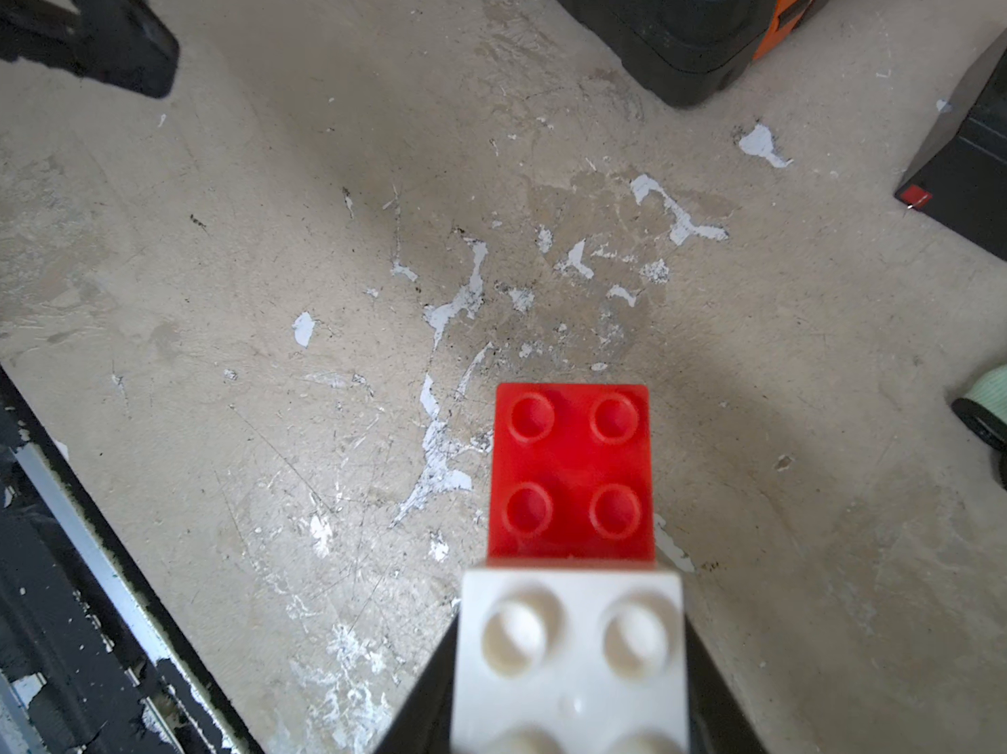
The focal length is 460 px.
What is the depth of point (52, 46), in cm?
9.6
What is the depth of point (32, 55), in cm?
9.7
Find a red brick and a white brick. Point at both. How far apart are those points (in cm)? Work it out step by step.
Red brick: at (574, 474), depth ≈ 8.9 cm
White brick: at (571, 673), depth ≈ 6.3 cm
Gap in the image plane ≈ 2.0 cm
Depth gap = 8.9 - 6.3 = 2.6 cm
Distance = √(gap in the image plane² + depth gap²) = √(2.0² + 2.6²) = 3.3 cm
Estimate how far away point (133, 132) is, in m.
0.277
